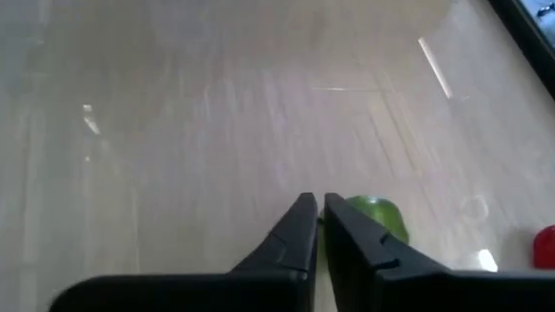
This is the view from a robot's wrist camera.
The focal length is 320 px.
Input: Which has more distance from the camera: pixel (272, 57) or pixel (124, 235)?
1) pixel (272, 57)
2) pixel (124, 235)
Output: 1
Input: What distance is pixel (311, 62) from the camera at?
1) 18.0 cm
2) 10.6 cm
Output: 1
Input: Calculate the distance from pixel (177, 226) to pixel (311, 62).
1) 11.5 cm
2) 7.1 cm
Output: 1
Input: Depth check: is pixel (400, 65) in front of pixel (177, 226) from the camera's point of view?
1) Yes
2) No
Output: 2
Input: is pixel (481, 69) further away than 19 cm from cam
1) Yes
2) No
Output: 1
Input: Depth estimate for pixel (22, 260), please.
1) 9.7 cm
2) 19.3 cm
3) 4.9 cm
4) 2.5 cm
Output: 1
